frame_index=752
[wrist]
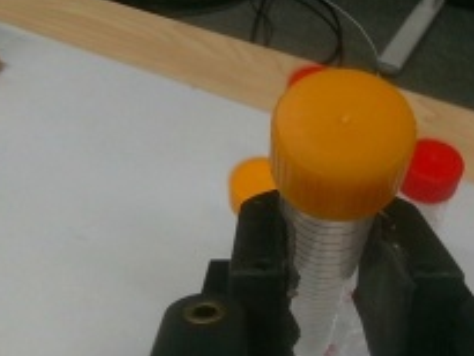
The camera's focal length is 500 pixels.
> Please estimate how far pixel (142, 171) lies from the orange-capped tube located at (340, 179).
0.286m
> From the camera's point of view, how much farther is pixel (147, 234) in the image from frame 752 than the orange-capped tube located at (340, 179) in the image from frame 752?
0.244m
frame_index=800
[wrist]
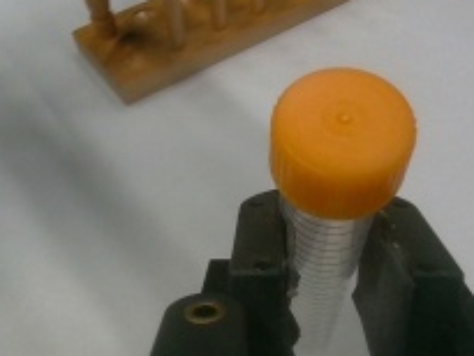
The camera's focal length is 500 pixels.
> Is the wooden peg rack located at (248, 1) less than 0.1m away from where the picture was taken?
nope
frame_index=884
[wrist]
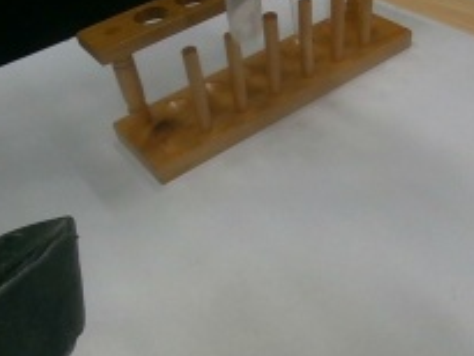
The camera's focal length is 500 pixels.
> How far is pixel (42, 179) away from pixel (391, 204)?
0.235m
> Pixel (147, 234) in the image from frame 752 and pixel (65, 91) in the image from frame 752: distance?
0.154m
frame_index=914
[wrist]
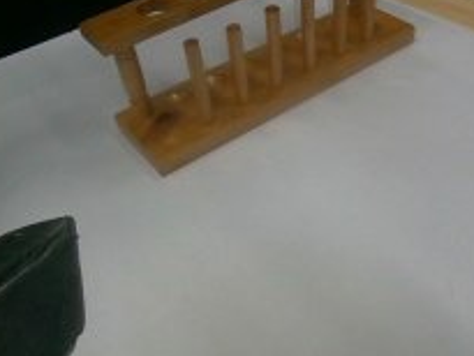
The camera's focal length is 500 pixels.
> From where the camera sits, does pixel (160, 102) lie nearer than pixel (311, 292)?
nope
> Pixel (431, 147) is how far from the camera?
0.322m
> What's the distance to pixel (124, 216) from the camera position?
0.315m
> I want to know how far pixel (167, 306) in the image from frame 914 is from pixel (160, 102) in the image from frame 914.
0.162m
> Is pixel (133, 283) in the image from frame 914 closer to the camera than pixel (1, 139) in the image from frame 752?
yep
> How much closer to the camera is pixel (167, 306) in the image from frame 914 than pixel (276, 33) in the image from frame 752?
1.281m
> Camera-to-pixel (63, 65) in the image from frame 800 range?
0.333m
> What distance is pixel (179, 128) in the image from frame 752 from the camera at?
0.358m
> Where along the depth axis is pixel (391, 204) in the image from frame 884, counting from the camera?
0.294m
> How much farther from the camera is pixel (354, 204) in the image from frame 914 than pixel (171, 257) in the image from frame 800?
0.057m
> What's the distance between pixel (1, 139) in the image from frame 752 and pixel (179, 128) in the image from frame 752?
0.121m
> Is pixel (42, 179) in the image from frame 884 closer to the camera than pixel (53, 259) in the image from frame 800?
nope
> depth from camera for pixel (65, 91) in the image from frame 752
0.391m
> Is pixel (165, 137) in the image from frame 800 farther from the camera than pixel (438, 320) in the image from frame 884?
yep
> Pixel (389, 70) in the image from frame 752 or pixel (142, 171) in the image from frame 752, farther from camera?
pixel (389, 70) in the image from frame 752
